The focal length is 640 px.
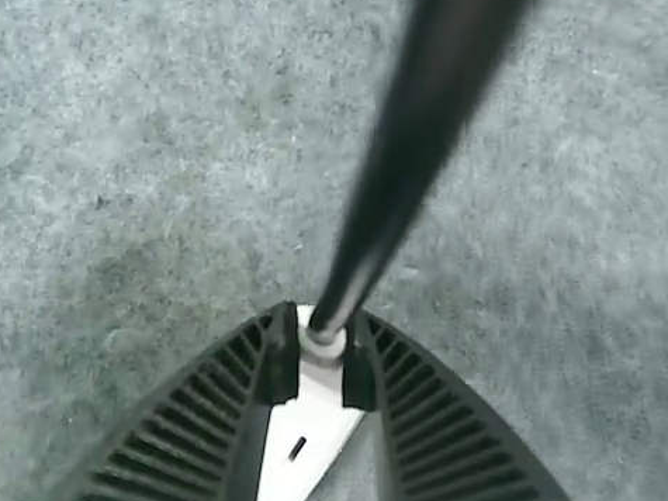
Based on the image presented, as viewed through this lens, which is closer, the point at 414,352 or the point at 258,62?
the point at 414,352

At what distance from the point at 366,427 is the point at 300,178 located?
8.2 cm

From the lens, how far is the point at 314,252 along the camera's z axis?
0.206m

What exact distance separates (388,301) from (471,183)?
0.153ft

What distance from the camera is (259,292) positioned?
20.6 cm

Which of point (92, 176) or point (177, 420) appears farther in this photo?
point (92, 176)

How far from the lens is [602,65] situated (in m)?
0.204

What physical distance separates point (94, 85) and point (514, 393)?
18.0cm

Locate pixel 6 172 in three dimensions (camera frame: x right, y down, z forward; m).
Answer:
(-0.117, -0.028, 0.230)

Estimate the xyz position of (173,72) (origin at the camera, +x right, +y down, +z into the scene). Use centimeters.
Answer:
(-5.8, -6.5, 23.1)

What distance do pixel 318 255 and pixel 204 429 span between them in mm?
114

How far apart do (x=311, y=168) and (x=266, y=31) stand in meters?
0.057

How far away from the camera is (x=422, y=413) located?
10.0 cm

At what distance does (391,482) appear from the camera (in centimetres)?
8.9

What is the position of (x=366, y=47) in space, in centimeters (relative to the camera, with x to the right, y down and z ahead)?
(1.1, -7.2, 22.3)

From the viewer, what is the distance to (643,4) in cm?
20.3

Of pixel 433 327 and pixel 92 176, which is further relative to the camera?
pixel 92 176

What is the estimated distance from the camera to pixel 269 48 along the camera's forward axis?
22.8cm

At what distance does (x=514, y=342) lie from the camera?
0.190 m

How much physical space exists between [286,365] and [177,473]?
0.035 m

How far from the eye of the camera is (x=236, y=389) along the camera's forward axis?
10.6cm

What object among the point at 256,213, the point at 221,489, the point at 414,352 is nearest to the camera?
the point at 221,489

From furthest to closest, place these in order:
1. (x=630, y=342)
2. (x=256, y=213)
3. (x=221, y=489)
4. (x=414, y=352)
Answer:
(x=256, y=213)
(x=630, y=342)
(x=414, y=352)
(x=221, y=489)
